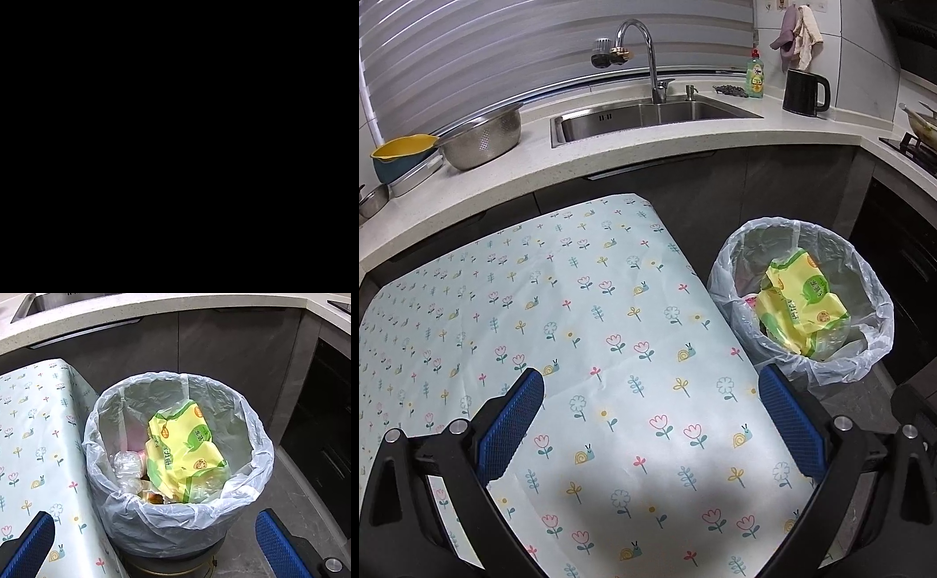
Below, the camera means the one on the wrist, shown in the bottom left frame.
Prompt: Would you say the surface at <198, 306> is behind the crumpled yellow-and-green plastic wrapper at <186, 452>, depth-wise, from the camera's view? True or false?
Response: true

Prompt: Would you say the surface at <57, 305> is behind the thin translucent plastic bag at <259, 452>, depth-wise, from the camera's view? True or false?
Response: true

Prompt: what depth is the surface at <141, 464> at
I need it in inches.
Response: Measured from the camera, the surface at <141, 464> is 16.2 inches away.

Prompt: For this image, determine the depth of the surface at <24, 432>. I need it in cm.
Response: The z-distance from the camera to the surface at <24, 432> is 33.1 centimeters.

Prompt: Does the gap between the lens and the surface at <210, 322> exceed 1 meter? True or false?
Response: false

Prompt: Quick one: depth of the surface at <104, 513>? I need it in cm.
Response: The camera is separated from the surface at <104, 513> by 28.8 centimeters.

